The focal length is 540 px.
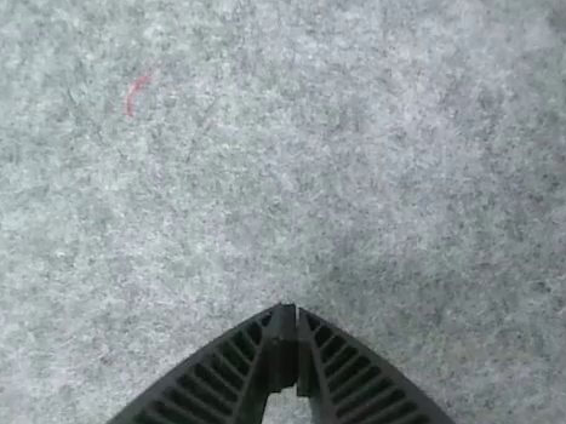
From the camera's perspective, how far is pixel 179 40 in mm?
151

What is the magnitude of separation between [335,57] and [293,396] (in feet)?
0.286

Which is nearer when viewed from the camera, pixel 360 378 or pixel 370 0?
pixel 360 378

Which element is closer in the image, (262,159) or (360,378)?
(360,378)

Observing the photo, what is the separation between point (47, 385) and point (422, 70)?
0.407 feet

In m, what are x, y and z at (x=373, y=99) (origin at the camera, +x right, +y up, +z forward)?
(0.023, 0.029, 0.141)

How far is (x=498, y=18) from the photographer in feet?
0.457

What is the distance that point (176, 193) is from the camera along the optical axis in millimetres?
144

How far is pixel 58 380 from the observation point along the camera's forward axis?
14.2cm

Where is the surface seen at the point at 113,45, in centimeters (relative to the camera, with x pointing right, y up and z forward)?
(-4.5, 4.4, 15.3)

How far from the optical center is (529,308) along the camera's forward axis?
12.7 cm

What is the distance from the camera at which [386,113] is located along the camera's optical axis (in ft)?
0.458

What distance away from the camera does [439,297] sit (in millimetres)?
130

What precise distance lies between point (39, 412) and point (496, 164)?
0.427 ft

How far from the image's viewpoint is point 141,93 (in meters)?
0.150

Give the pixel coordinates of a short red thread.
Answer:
[133,93]

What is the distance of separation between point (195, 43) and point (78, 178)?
47 millimetres
